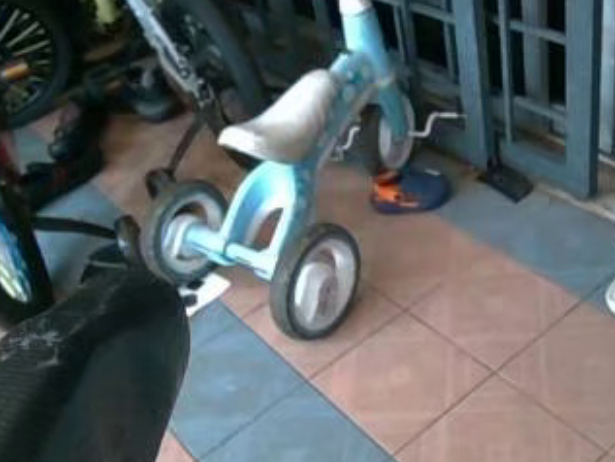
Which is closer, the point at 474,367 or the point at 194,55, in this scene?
the point at 474,367

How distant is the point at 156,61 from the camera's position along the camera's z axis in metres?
1.786

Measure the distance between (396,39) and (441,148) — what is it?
218 millimetres

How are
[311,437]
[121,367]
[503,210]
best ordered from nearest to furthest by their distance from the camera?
[121,367], [311,437], [503,210]

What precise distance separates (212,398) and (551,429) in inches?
19.04

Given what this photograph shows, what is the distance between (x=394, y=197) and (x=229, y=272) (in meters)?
0.309

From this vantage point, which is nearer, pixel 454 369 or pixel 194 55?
pixel 454 369

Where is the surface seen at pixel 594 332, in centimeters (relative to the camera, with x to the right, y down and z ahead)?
(40.1, 14.2, 107.1)

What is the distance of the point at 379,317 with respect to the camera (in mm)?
1198

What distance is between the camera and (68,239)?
1.513 meters

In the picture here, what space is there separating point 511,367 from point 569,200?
1.181ft

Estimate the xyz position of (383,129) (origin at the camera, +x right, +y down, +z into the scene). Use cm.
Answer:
(13.4, -17.8, 139.5)

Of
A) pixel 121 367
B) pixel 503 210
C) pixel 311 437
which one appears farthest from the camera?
pixel 503 210

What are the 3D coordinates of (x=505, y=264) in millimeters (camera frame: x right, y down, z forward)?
(308, 52, 1212)

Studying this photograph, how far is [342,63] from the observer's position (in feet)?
4.260

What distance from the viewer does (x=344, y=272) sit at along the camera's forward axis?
1.180 meters

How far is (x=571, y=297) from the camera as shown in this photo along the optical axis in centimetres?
112.7

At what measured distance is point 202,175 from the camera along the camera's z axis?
1589 millimetres

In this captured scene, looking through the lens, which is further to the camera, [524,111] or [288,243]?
[524,111]

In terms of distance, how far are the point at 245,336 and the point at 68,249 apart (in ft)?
1.450

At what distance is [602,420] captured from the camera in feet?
3.172

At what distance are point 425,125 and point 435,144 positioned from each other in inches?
2.56

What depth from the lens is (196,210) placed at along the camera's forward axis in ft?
4.317
